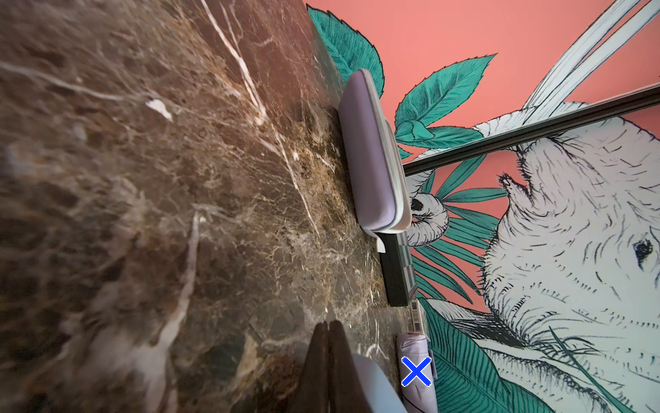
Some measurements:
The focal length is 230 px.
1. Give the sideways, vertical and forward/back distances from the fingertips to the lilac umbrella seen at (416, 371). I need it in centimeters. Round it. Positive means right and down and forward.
[+12, +22, +11]
